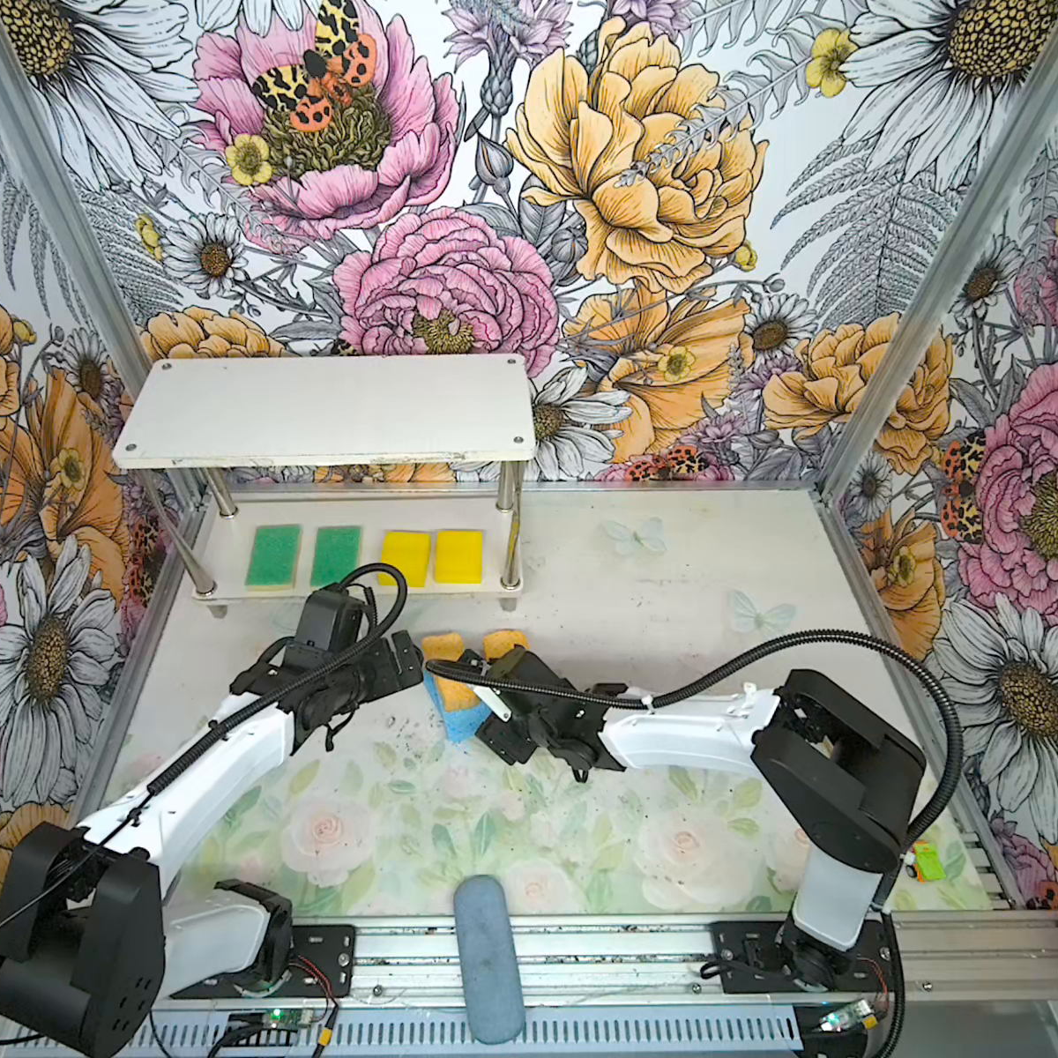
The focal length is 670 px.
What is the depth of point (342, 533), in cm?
106.4
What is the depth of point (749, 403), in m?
1.158
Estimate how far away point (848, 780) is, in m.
0.482
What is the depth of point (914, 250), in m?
0.954
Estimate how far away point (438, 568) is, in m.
1.032
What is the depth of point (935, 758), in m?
0.936
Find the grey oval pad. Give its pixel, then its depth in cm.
(488, 942), 73.6 cm
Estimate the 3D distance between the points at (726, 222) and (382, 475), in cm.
71.0
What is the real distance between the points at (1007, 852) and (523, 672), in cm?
70.5
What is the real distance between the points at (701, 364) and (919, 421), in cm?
34.5
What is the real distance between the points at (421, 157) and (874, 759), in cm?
84.1
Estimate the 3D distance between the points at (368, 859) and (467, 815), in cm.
13.2
